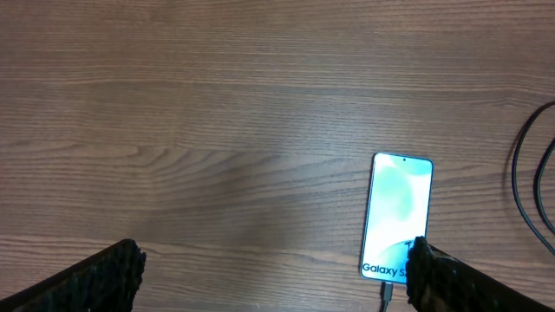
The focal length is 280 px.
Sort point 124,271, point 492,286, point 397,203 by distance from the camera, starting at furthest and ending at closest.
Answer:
point 397,203
point 124,271
point 492,286

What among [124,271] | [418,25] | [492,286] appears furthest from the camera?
[418,25]

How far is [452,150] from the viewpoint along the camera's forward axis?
365 millimetres

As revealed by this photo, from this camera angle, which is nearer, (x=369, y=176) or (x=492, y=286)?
(x=492, y=286)

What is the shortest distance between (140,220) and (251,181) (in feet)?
0.499

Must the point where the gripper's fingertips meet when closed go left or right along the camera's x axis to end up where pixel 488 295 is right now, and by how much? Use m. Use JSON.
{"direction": "right", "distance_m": 0.049}

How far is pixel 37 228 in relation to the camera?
36.3 centimetres

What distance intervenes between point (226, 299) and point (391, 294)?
0.206 meters

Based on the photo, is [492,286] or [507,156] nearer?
[492,286]

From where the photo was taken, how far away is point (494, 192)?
36.0 cm

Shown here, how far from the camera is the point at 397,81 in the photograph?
373 mm

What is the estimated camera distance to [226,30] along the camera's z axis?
0.381 m

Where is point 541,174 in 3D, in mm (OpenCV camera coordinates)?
(339, 23, 359)

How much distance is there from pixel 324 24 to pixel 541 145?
12.80 inches

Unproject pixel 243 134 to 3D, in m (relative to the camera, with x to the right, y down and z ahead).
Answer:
(-0.046, -0.029, 0.370)

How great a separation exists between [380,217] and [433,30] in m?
0.260

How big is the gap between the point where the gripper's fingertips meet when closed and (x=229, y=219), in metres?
0.277

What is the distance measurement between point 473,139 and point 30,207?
587 mm

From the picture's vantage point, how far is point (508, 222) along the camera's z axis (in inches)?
14.05

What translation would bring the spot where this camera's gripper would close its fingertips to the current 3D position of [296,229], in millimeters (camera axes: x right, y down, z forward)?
(24, 59, 264)

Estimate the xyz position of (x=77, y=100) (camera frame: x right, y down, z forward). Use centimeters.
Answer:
(-27.1, -7.5, 37.6)

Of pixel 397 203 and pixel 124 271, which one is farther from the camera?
pixel 397 203

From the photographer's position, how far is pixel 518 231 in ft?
1.168

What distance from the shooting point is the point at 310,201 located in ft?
1.187

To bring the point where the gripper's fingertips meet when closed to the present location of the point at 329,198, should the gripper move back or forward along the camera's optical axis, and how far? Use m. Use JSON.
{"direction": "forward", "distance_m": 0.267}

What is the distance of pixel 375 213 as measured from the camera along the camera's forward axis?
352 millimetres

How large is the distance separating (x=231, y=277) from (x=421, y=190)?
0.264 metres
